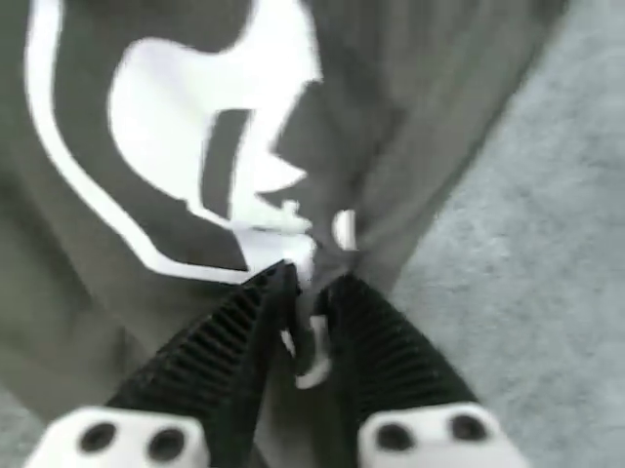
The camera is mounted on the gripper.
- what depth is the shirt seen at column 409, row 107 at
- 10.2 centimeters
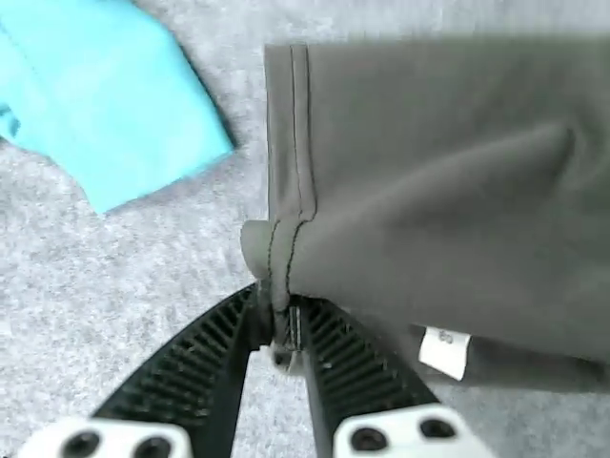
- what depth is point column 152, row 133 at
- 18.5 centimeters
